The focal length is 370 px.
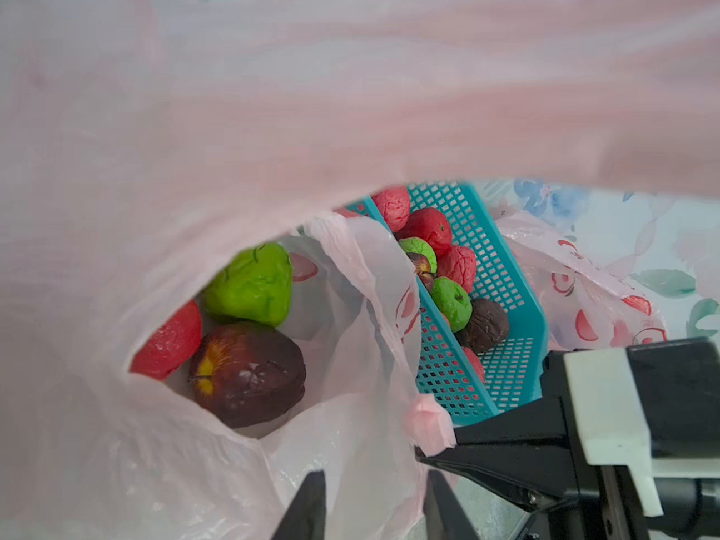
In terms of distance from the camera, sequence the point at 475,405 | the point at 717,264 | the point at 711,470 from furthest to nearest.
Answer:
the point at 717,264, the point at 475,405, the point at 711,470

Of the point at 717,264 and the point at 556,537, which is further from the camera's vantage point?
the point at 717,264

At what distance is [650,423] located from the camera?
4.60 inches

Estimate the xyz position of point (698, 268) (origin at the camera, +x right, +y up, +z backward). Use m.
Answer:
(0.556, 0.003, -0.589)

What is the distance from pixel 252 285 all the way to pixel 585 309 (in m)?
0.636

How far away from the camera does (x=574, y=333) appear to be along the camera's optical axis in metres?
0.691

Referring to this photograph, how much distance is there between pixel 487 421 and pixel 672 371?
0.094 m

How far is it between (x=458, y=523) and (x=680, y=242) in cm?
74.5

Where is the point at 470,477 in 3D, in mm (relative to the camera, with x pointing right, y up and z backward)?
(61, -107, -202)

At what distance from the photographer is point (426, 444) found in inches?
7.40

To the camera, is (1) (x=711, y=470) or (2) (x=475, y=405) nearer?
(1) (x=711, y=470)

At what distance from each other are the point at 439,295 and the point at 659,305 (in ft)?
1.486

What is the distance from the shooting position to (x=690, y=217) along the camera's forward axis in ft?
1.939

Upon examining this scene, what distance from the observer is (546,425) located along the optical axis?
182 mm

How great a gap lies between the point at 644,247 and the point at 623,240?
0.033 meters

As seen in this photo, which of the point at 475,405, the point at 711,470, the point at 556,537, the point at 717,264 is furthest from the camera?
the point at 717,264

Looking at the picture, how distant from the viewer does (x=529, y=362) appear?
19.20 inches

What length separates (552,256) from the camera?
569 millimetres

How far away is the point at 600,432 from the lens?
12.5 centimetres

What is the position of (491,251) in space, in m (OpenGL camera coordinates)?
(0.197, 0.026, -0.549)

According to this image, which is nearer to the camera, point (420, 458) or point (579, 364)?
point (579, 364)

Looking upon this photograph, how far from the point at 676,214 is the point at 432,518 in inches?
29.46

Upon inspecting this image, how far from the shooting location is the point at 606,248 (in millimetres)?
673
